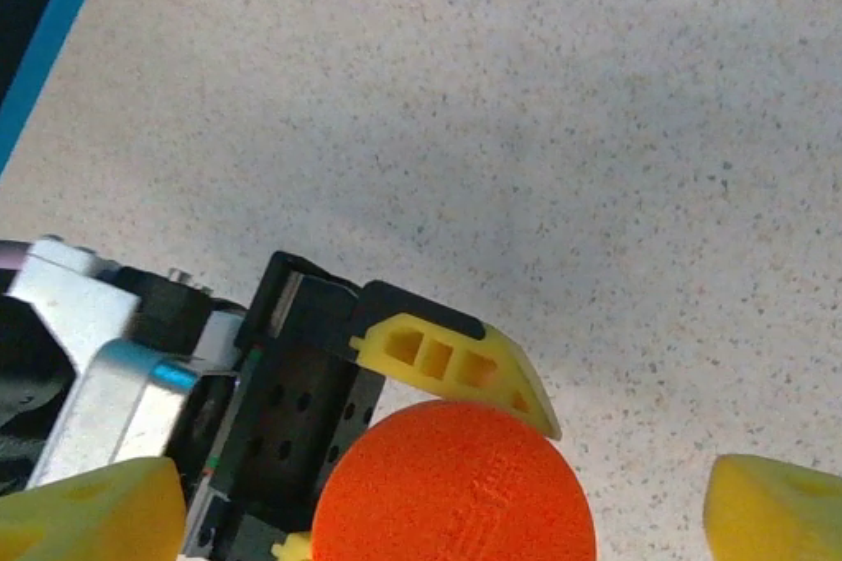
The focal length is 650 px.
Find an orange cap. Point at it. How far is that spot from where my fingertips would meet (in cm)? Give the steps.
Where the fingertips would meet: at (442, 489), depth ~ 9.3 cm
Orange cap: at (454, 532), depth ~ 11.2 cm
Forward = object depth - fingertip depth = 11.2 - 9.3 = 1.9 cm
Right of the fingertips ~ 0.2 cm
Down from the fingertips ~ 1.5 cm
Total distance = sqrt(forward**2 + right**2 + down**2) = sqrt(1.9**2 + 0.2**2 + 1.5**2) = 2.4 cm
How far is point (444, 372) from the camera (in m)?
0.188
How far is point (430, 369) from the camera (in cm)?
19.0
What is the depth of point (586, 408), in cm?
32.3
